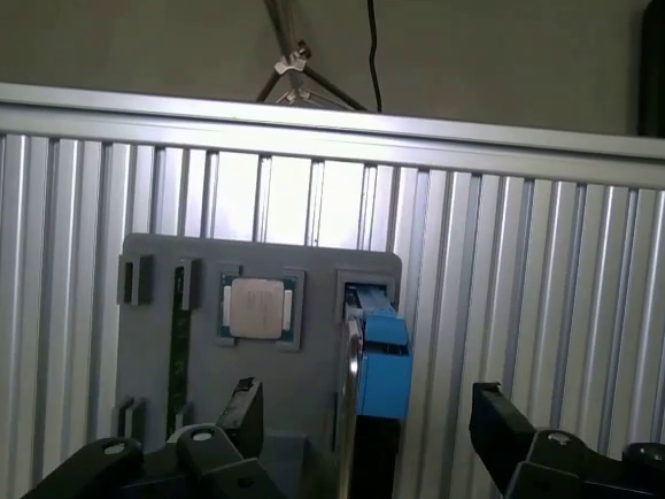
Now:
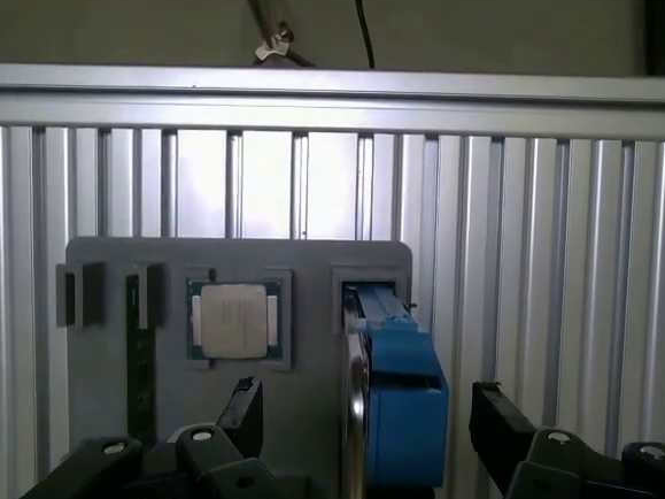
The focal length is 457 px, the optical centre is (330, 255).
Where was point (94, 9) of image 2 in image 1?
[124, 12]
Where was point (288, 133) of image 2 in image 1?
[308, 160]
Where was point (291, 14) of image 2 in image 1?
[310, 33]
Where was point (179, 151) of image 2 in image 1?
[219, 168]
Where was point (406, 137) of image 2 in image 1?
[403, 169]
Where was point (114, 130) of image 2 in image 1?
[168, 148]
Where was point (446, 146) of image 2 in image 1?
[436, 179]
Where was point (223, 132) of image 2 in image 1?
[256, 156]
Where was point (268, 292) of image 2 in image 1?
[285, 287]
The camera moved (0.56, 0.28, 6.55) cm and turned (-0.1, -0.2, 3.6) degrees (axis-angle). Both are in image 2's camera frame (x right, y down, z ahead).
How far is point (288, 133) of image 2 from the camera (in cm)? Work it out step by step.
In image 1: (308, 160)
Lens distortion: small
Without the rotation = (308, 160) rotated by (0.1, 0.2, -3.6) degrees = (304, 161)
Disparity in y = 161 − 133 = 28 px
Pixels from centre = 161 − 255 = -94 px
Depth = (focal length × move down − pixels from centre × move ahead) / disparity = (457 × 0.28 − (-94) × 6.55) / 28 = (127.96 − (-615.7)) / 28 = 743.66 / 28 = 26.6 cm
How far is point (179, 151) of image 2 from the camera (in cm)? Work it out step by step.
In image 1: (219, 168)
Lens distortion: small
Without the rotation = (219, 168) rotated by (0.1, 0.2, -3.6) degrees = (215, 174)
Disparity in x = 215 − 179 = 36 px
Pixels from centre = 215 − 330 = -115 px
Depth = (focal length × move right − pixels from centre × move ahead) / disparity = (457 × 0.56 − (-115) × 6.55) / 36 = (255.92 − (-753.25)) / 36 = 1009.17 / 36 = 28.0 cm
